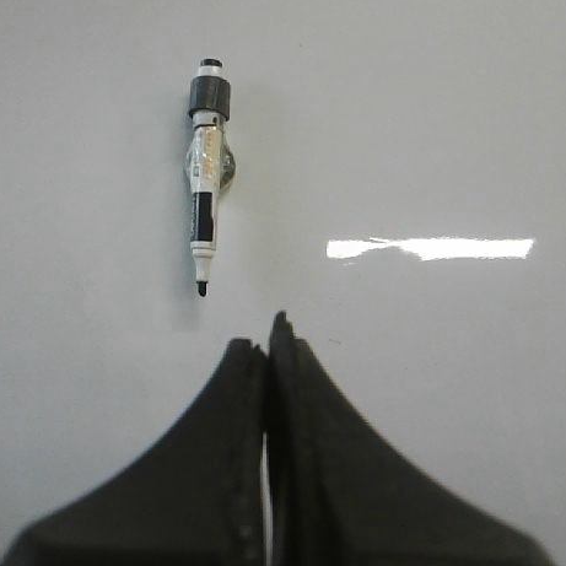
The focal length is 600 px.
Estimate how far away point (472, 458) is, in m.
0.349
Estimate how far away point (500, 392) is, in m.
0.352
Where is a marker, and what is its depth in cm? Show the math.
Pixel: (206, 179)
Endpoints: (211, 59), (211, 262)
Apparent size = 262 − 59 = 203 px
Real size ≈ 11.8 cm
Distance from the camera = focal length × real size ÷ apparent size = 600 × 11.8 ÷ 203 = 34.9 cm
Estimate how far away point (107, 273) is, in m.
0.367
